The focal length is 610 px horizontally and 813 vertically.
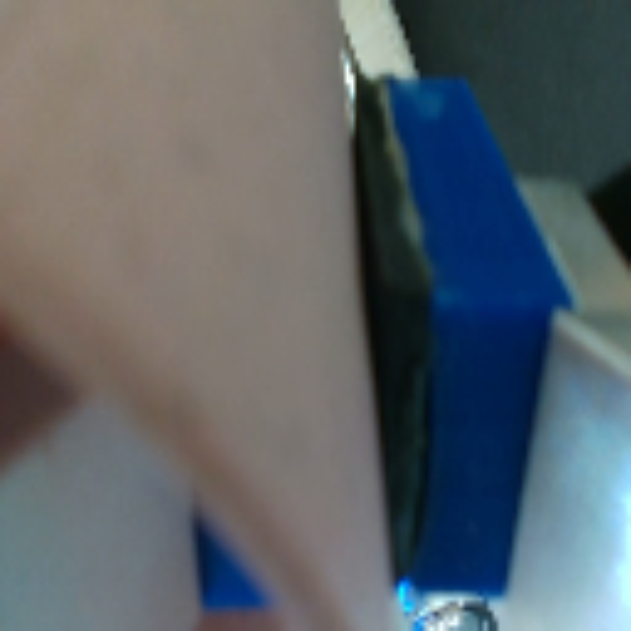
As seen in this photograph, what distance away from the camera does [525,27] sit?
0.423m

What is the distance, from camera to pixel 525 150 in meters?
0.445

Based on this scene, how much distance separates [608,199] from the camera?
0.453 metres

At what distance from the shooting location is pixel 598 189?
452 mm

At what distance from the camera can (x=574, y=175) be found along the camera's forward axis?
17.69 inches

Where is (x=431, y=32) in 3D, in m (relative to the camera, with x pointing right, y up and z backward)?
(0.079, 0.146, -0.424)

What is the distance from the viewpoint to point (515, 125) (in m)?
0.440

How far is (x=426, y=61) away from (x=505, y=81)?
0.187 ft

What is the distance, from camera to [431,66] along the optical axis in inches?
16.93

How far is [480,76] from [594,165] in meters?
0.098

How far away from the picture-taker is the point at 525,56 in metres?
0.428

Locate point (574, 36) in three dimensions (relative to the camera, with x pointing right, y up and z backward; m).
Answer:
(0.178, 0.143, -0.424)
